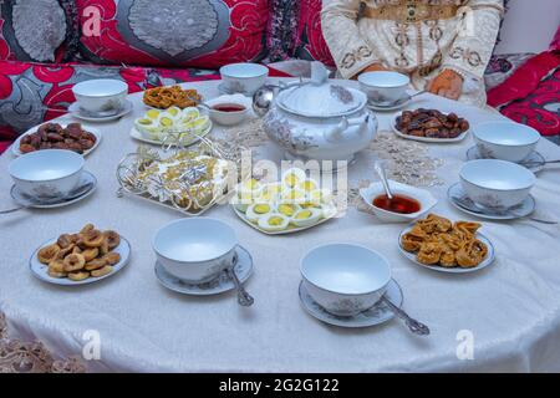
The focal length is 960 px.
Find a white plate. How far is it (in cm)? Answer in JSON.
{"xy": [283, 231], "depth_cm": 169.7}
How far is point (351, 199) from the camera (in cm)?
182.9
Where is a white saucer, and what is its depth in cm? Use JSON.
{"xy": [359, 319], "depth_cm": 148.6}
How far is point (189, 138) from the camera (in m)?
2.057
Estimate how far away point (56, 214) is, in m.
1.770
